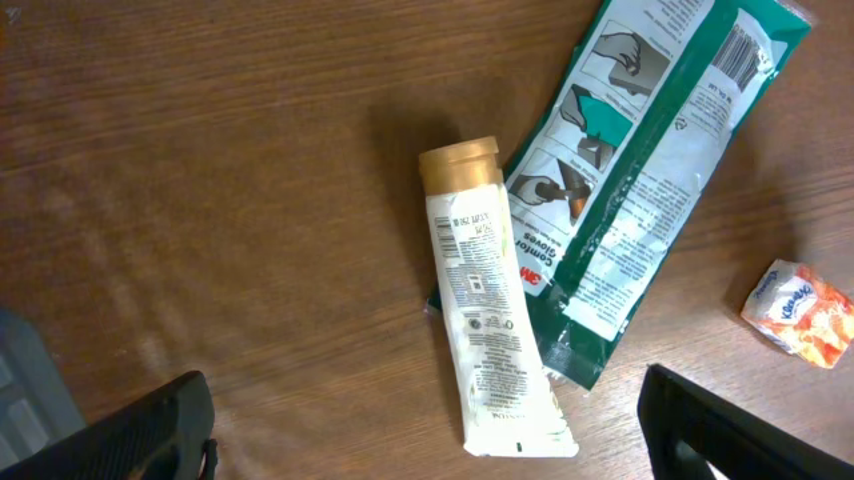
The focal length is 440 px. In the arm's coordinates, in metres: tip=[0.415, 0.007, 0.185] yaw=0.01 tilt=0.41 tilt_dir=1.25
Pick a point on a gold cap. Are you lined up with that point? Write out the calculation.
Gold cap: pixel (458, 166)
Going straight down, the gripper lands at: (386, 270)
Gap right in the picture ~ 0.038 m
Gap up in the picture ~ 0.065 m
Picture right, in the arm's axes = (cos(yaw), sin(yaw)) = (cos(0.01), sin(0.01)) = (1.000, 0.010)
Picture up, in the arm's axes = (-sin(yaw), cos(yaw)) = (-0.010, 1.000)
Move = gap right * picture right + gap up * picture up = 0.038 * (1.000, 0.010) + 0.065 * (-0.010, 1.000) = (0.037, 0.065) m
New position = tip + move = (0.415, 0.007) + (0.037, 0.065) = (0.452, 0.072) m
Length of the move = sqrt(0.037**2 + 0.065**2) = 0.075 m
Lined up (within 0.02 m)? 0.075 >= 0.02, so no
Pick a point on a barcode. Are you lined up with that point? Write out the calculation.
Barcode: pixel (737, 59)
Going straight down, the gripper lands at: (386, 270)
Gap right in the picture ~ 0.238 m
Gap up in the picture ~ 0.147 m
Picture right, in the arm's axes = (cos(yaw), sin(yaw)) = (cos(0.01), sin(0.01)) = (1.000, 0.010)
Picture up, in the arm's axes = (-sin(yaw), cos(yaw)) = (-0.010, 1.000)
Move = gap right * picture right + gap up * picture up = 0.238 * (1.000, 0.010) + 0.147 * (-0.010, 1.000) = (0.237, 0.149) m
New position = tip + move = (0.415, 0.007) + (0.237, 0.149) = (0.652, 0.156) m
Length of the move = sqrt(0.237**2 + 0.149**2) = 0.280 m
Lined up (within 0.02 m)? 0.280 >= 0.02, so no
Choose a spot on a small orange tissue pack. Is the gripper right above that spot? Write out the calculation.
Small orange tissue pack: pixel (798, 311)
Going straight down, the gripper lands at: (386, 270)
Gap right in the picture ~ 0.300 m
Gap up in the picture ~ -0.030 m
Picture right, in the arm's axes = (cos(yaw), sin(yaw)) = (cos(0.01), sin(0.01)) = (1.000, 0.010)
Picture up, in the arm's axes = (-sin(yaw), cos(yaw)) = (-0.010, 1.000)
Move = gap right * picture right + gap up * picture up = 0.300 * (1.000, 0.010) + (-0.030) * (-0.010, 1.000) = (0.300, -0.027) m
New position = tip + move = (0.415, 0.007) + (0.300, -0.027) = (0.715, -0.020) m
Length of the move = sqrt(0.300**2 + (-0.027)**2) = 0.301 m
Lined up (within 0.02 m)? 0.301 >= 0.02, so no
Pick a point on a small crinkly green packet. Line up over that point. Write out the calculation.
Small crinkly green packet: pixel (681, 60)
Going straight down, the gripper lands at: (386, 270)
Gap right in the picture ~ 0.195 m
Gap up in the picture ~ 0.143 m
Picture right, in the arm's axes = (cos(yaw), sin(yaw)) = (cos(0.01), sin(0.01)) = (1.000, 0.010)
Picture up, in the arm's axes = (-sin(yaw), cos(yaw)) = (-0.010, 1.000)
Move = gap right * picture right + gap up * picture up = 0.195 * (1.000, 0.010) + 0.143 * (-0.010, 1.000) = (0.194, 0.145) m
New position = tip + move = (0.415, 0.007) + (0.194, 0.145) = (0.609, 0.152) m
Length of the move = sqrt(0.194**2 + 0.145**2) = 0.242 m
Already lined up (within 0.02 m)? 0.242 >= 0.02, so no
